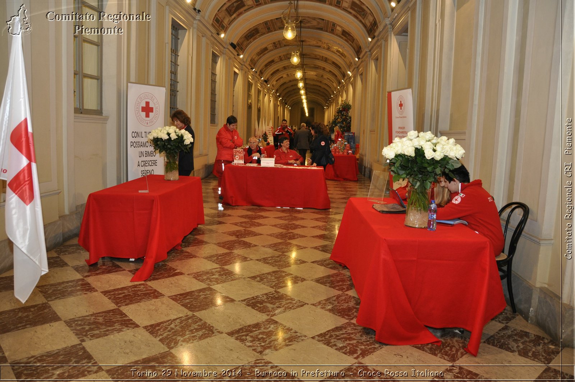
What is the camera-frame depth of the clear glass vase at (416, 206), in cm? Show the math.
Edge pixels: (412, 185), (407, 226)
Actual size across the line of sight: about 29.7 cm
Size in pixels = sqrt((412 - 407)^2 + (226 - 185)^2) = 41 px
Focal length: about 420 px
Distance from the camera = focal length * actual size / size in pixels = 420 * 29.7 / 41 = 304.2 cm
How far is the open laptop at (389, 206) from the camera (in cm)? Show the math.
Edge pixels: (372, 205), (406, 205)
Actual size across the line of sight: about 28.6 cm
Size in pixels = 406 - 372 = 34 px
Distance from the camera = focal length * actual size / size in pixels = 420 * 28.6 / 34 = 353.3 cm
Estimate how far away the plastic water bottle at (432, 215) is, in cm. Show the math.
Edge pixels: (433, 199), (431, 231)
Actual size across the line of sight: about 22.1 cm
Size in pixels = sqrt((433 - 431)^2 + (231 - 199)^2) = 32 px
Distance from the camera = focal length * actual size / size in pixels = 420 * 22.1 / 32 = 290.1 cm
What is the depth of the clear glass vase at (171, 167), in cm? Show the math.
Edge pixels: (171, 154), (171, 180)
Actual size across the line of sight: about 32.2 cm
Size in pixels = 180 - 154 = 26 px
Distance from the camera = focal length * actual size / size in pixels = 420 * 32.2 / 26 = 520.2 cm
